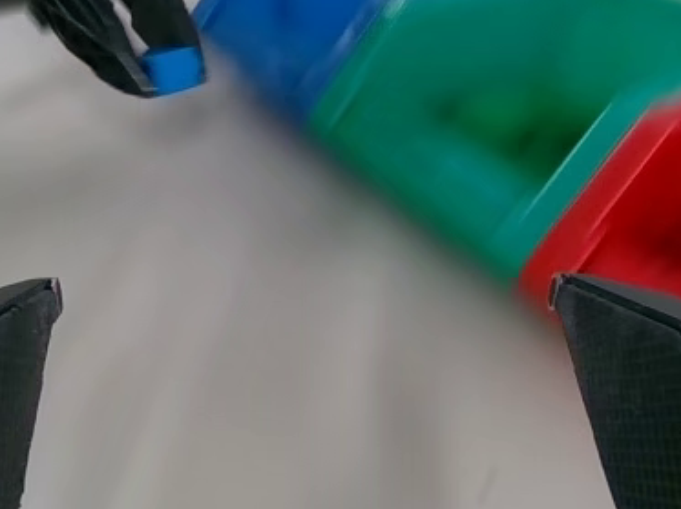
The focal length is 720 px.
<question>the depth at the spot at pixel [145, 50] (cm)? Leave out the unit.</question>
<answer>30.2</answer>
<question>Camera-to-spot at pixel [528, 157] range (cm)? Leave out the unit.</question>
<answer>32.5</answer>
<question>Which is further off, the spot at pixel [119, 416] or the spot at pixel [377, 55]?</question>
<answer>spot at pixel [377, 55]</answer>
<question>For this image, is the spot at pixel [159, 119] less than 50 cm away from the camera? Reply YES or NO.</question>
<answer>YES</answer>
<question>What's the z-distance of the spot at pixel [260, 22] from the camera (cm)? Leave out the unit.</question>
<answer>39.1</answer>
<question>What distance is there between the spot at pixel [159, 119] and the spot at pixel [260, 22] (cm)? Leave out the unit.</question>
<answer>8.4</answer>
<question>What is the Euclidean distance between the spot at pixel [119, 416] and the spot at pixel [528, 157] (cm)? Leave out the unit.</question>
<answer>20.9</answer>
